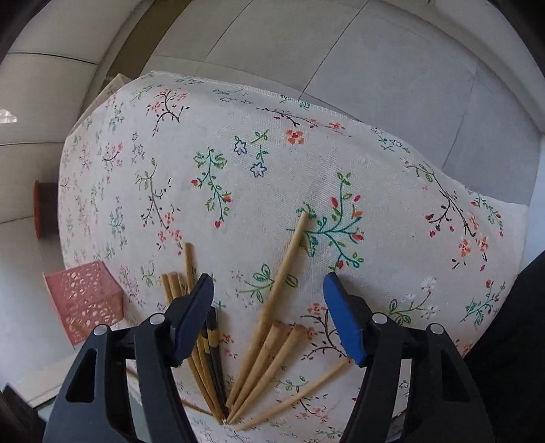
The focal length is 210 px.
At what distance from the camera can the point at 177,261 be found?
16.1 cm

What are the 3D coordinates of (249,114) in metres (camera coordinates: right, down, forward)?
(-0.012, -0.070, 0.120)

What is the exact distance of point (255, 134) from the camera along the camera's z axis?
11.8 centimetres

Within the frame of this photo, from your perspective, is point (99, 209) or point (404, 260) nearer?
point (404, 260)

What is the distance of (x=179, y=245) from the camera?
0.516 feet

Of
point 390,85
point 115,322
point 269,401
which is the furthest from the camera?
point 390,85

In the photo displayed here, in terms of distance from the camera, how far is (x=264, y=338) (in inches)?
5.53

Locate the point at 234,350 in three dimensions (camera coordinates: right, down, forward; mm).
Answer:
(-30, 108, 157)

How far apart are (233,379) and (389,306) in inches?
6.45

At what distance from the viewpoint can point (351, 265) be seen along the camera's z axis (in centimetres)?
11.2

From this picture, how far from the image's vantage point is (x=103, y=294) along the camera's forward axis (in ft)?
0.619

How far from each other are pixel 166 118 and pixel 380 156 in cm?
16.1

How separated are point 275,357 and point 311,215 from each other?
0.115 metres

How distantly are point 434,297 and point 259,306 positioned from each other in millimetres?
118

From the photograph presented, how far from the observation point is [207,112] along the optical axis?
0.423 feet

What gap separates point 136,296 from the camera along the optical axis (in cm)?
20.1

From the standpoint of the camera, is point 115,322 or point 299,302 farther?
point 115,322

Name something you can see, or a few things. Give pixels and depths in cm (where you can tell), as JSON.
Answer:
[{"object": "long chopstick", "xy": [282, 272], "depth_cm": 12.7}, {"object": "pink holder", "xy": [85, 299]}]
